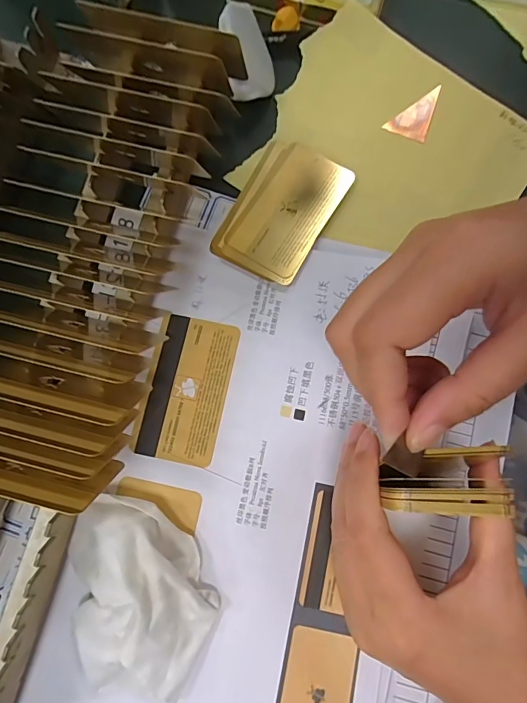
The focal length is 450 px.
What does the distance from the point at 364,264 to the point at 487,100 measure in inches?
5.89

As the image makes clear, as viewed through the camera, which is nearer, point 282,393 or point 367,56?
point 282,393

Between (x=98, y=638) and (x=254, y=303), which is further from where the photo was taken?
(x=254, y=303)

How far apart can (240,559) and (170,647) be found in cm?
5.4

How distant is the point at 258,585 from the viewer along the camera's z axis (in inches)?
9.48

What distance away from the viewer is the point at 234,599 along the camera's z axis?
0.240 metres

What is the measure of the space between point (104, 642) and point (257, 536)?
0.094 meters

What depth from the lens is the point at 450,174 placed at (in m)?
0.308

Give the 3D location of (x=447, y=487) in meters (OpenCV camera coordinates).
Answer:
(0.073, 0.054, 0.174)

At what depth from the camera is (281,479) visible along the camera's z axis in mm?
256

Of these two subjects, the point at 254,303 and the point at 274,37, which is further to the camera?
the point at 274,37

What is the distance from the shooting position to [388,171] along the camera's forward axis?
0.307 m

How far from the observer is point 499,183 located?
0.306m

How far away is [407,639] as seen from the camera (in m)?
0.178

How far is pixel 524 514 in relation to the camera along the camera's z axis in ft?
1.096

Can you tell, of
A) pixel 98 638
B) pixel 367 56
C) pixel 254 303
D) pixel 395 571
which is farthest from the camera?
pixel 367 56

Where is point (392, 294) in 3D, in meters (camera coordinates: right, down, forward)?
(0.045, -0.020, 0.157)

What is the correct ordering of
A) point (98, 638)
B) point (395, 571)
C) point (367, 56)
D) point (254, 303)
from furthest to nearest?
point (367, 56), point (254, 303), point (98, 638), point (395, 571)

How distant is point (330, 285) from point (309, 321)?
0.087 feet

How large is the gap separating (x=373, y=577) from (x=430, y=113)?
29.5 cm

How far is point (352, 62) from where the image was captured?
319 mm

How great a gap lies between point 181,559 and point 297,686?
0.091 meters

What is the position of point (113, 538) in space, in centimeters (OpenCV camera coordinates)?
(-7.7, 9.6, 22.3)
